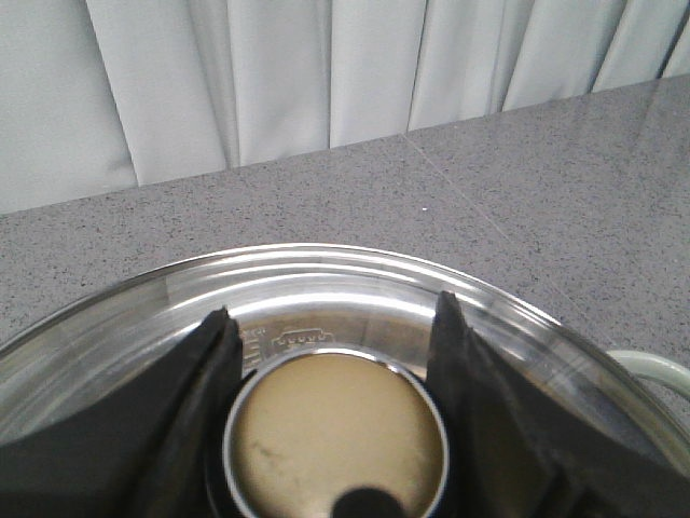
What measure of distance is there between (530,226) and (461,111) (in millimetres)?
194

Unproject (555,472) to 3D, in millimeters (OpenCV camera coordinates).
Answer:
(26, 30, 67)

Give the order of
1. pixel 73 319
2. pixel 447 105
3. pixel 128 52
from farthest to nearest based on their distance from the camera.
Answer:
1. pixel 447 105
2. pixel 128 52
3. pixel 73 319

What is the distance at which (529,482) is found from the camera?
7.2 cm

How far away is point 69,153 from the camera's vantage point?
0.44m

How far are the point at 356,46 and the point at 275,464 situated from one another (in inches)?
17.81

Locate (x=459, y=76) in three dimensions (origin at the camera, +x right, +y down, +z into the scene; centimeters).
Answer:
(12.1, -16.9, 56.5)

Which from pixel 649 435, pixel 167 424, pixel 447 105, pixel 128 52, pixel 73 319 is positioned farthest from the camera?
pixel 447 105

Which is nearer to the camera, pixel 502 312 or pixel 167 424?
pixel 167 424

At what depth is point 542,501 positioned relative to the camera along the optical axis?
0.228 ft

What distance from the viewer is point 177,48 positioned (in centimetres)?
41.7

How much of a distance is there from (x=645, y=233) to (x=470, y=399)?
432 mm

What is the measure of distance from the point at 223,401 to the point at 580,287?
364mm

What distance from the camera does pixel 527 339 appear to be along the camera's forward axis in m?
0.19

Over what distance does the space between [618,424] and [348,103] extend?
41.2 centimetres

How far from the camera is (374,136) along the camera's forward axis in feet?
1.86

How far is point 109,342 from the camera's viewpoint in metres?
0.19

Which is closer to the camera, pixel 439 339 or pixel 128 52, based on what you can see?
pixel 439 339

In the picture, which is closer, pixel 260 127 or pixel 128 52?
pixel 128 52

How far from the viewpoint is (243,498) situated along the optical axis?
8.3 cm

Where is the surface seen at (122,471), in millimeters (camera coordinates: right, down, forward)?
(-26, 28, 63)

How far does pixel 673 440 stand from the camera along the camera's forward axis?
163mm

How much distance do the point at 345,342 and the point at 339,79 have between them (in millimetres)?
351
